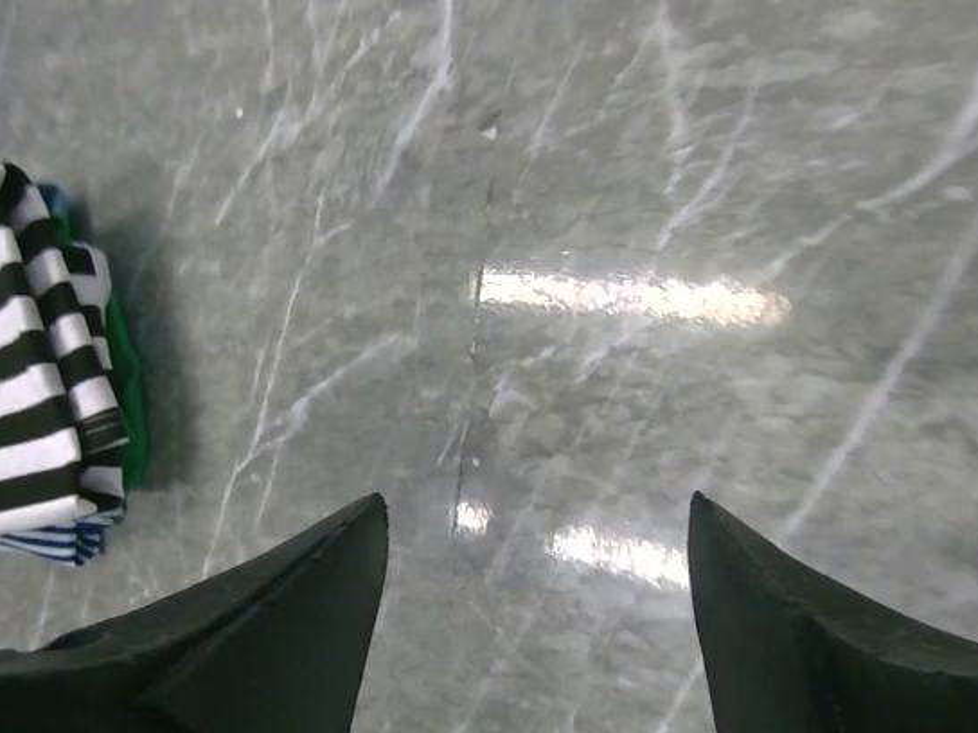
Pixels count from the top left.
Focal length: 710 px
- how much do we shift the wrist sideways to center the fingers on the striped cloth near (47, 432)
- left 28.7 cm
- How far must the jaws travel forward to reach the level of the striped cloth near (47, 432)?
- 16.9 cm
